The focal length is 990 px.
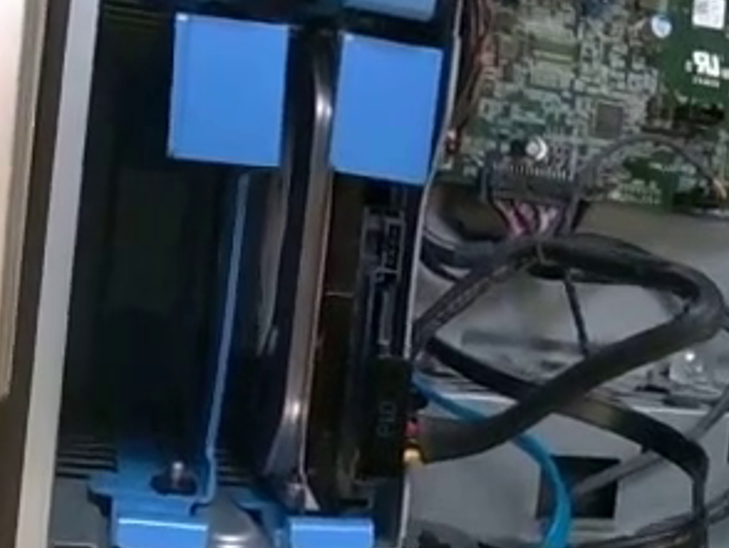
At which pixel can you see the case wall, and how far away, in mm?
(60, 189), 161 mm

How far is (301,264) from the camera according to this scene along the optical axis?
0.634 feet

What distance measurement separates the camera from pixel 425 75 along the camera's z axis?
189 mm

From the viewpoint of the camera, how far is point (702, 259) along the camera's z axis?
1.237 ft

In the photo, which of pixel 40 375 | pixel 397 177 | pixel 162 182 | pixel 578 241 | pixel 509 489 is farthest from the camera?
pixel 578 241

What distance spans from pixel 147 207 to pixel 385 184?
0.472 ft

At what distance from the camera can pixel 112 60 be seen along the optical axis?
0.294 metres

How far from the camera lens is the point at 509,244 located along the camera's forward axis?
0.333 m

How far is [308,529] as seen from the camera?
7.19 inches

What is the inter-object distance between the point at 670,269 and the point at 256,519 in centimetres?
22.0

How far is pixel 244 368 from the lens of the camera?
22.2 centimetres

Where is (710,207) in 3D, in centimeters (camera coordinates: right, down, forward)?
(12.4, -2.4, 35.3)

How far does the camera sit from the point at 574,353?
1.177 ft

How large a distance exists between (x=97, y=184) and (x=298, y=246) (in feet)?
0.455

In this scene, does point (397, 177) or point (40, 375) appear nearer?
point (40, 375)

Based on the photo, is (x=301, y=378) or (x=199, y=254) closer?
(x=301, y=378)

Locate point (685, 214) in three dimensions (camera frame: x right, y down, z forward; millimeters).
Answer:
(118, -22, 362)
